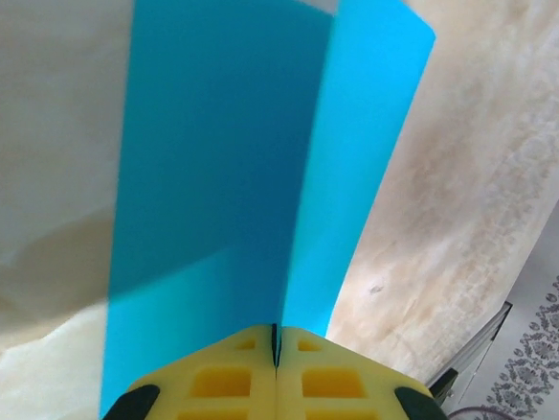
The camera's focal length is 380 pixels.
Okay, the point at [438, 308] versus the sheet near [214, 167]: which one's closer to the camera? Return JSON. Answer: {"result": "sheet near [214, 167]"}
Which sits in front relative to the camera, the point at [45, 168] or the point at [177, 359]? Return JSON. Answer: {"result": "point at [45, 168]"}
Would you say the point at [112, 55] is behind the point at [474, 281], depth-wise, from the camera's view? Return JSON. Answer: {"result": false}
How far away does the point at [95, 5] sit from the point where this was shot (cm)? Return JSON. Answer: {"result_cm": 6.4}
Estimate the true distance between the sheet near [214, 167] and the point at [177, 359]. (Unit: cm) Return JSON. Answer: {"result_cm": 6.4}
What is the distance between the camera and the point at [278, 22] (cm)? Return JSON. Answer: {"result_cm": 9.0}
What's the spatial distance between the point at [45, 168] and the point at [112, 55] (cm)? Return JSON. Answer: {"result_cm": 2.5}
